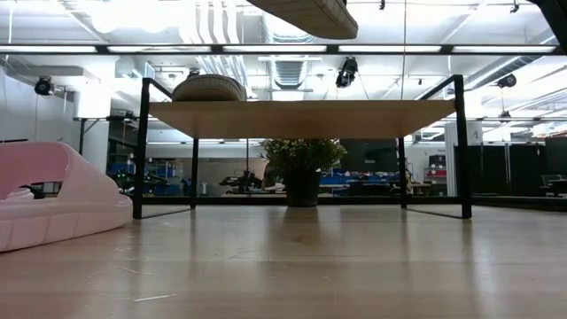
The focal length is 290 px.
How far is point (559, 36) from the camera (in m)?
0.420
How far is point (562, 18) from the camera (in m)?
0.403
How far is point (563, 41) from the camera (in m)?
0.415
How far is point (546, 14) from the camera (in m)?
0.428
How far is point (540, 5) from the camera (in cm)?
43.2
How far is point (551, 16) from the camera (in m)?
0.420
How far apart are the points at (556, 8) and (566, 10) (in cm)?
1.5
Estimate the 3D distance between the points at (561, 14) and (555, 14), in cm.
1.0
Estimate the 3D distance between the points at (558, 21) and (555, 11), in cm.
1.6
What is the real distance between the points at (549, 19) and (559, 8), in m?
0.025
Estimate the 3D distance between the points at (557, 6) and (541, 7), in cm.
3.1
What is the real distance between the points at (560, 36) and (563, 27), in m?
0.016
